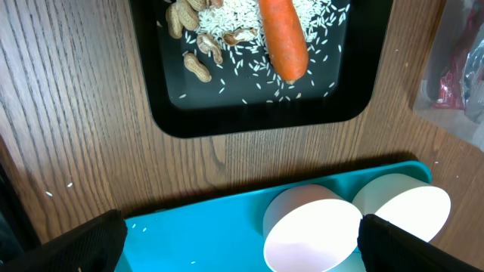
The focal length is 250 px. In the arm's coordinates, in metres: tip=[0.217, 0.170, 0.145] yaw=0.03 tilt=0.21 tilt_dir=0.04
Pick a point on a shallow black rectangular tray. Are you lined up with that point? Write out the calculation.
Shallow black rectangular tray: pixel (209, 115)
Where the gripper would land: (207, 103)
Offset right in the picture ≈ 0.001 m
Offset up in the picture ≈ -0.010 m
Picture right, in the arm's axes = (cos(yaw), sin(yaw)) = (cos(0.03), sin(0.03)) = (1.000, 0.030)
Picture up, in the arm's axes = (-sin(yaw), cos(yaw)) = (-0.030, 1.000)
Move = offset right × picture right + offset up × picture up = 0.001 × (1.000, 0.030) + (-0.010) × (-0.030, 1.000) = (0.001, -0.010) m
Goal = tip + move = (0.217, 0.170) + (0.001, -0.010) = (0.218, 0.160) m
Distance to move = √(0.001² + (-0.010)²) = 0.010 m
Lined up (within 0.02 m)? 0.010 < 0.02, so yes
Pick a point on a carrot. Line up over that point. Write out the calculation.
Carrot: pixel (284, 35)
Where the gripper would land: (207, 103)
Offset right in the picture ≈ 0.059 m
Offset up in the picture ≈ 0.060 m
Picture right, in the arm's axes = (cos(yaw), sin(yaw)) = (cos(0.03), sin(0.03)) = (1.000, 0.030)
Picture up, in the arm's axes = (-sin(yaw), cos(yaw)) = (-0.030, 1.000)
Move = offset right × picture right + offset up × picture up = 0.059 × (1.000, 0.030) + 0.060 × (-0.030, 1.000) = (0.057, 0.062) m
Goal = tip + move = (0.217, 0.170) + (0.057, 0.062) = (0.274, 0.232) m
Distance to move = √(0.057² + 0.062²) = 0.084 m
Already lined up (within 0.02 m)? 0.084 ≥ 0.02, so no
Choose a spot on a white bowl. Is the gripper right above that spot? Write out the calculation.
White bowl: pixel (411, 203)
Where the gripper would land: (207, 103)
Offset right in the picture ≈ 0.224 m
Offset up in the picture ≈ -0.120 m
Picture right, in the arm's axes = (cos(yaw), sin(yaw)) = (cos(0.03), sin(0.03)) = (1.000, 0.030)
Picture up, in the arm's axes = (-sin(yaw), cos(yaw)) = (-0.030, 1.000)
Move = offset right × picture right + offset up × picture up = 0.224 × (1.000, 0.030) + (-0.120) × (-0.030, 1.000) = (0.228, -0.113) m
Goal = tip + move = (0.217, 0.170) + (0.228, -0.113) = (0.445, 0.057) m
Distance to move = √(0.228² + (-0.113)²) = 0.254 m
Lined up (within 0.02 m)? 0.254 ≥ 0.02, so no
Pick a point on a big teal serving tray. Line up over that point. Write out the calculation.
Big teal serving tray: pixel (200, 236)
Where the gripper would land: (207, 103)
Offset right in the picture ≈ -0.018 m
Offset up in the picture ≈ -0.171 m
Picture right, in the arm's axes = (cos(yaw), sin(yaw)) = (cos(0.03), sin(0.03)) = (1.000, 0.030)
Picture up, in the arm's axes = (-sin(yaw), cos(yaw)) = (-0.030, 1.000)
Move = offset right × picture right + offset up × picture up = -0.018 × (1.000, 0.030) + (-0.171) × (-0.030, 1.000) = (-0.013, -0.172) m
Goal = tip + move = (0.217, 0.170) + (-0.013, -0.172) = (0.204, -0.002) m
Distance to move = √((-0.013)² + (-0.172)²) = 0.172 m
Already lined up (within 0.02 m)? 0.172 ≥ 0.02, so no
